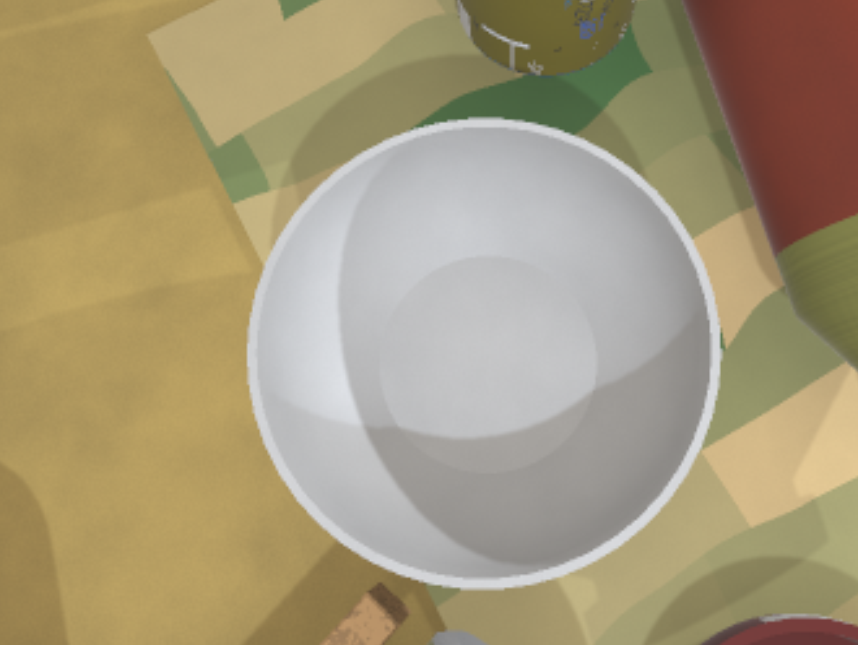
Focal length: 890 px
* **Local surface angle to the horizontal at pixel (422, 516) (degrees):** 50
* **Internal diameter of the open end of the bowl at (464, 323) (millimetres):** 125
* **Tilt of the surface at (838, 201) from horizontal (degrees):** 41
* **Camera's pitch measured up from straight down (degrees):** 11
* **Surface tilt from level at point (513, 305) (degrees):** 0
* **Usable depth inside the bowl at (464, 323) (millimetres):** 47
